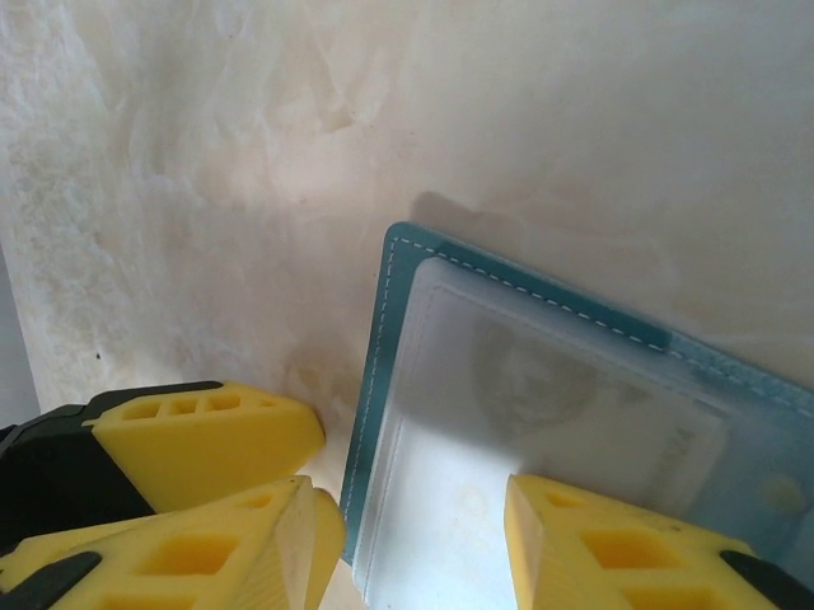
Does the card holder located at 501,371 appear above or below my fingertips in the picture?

Above.

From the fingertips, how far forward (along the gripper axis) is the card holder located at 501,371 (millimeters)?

16 mm.

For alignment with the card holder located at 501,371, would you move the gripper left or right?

Right.

